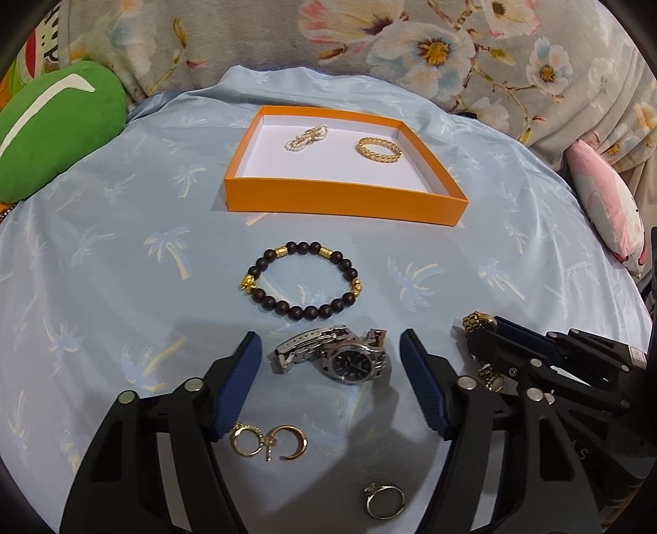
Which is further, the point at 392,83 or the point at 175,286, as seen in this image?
the point at 392,83

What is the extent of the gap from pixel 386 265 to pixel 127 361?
0.18 metres

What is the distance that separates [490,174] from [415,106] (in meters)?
0.18

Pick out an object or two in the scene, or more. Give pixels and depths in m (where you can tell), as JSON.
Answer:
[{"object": "pearl bracelet", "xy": [307, 138]}, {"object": "dark bead bracelet", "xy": [303, 281]}, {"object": "orange box", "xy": [341, 201], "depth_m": 0.190}, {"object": "blue palm-tree cloth", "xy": [513, 255], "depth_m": 0.209}, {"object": "silver watch", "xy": [333, 355], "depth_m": 0.112}, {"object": "silver ring", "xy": [385, 500]}]

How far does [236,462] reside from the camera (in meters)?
0.08

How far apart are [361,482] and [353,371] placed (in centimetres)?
5.7

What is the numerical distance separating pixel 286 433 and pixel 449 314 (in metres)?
0.12

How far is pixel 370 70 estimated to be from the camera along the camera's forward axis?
374 millimetres

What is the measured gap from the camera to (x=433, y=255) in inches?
7.39

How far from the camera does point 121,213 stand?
167mm

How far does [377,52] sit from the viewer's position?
0.34m

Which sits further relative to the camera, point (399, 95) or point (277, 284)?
point (399, 95)

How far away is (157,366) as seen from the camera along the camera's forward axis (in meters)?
0.10

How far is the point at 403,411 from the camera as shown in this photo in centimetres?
10.9

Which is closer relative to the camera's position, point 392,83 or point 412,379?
point 412,379

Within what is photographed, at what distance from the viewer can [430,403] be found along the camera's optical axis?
0.07m

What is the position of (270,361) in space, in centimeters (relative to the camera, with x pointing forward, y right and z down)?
(11.9, -2.9, 4.7)

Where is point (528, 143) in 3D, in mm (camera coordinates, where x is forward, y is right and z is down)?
(441, 516, -320)
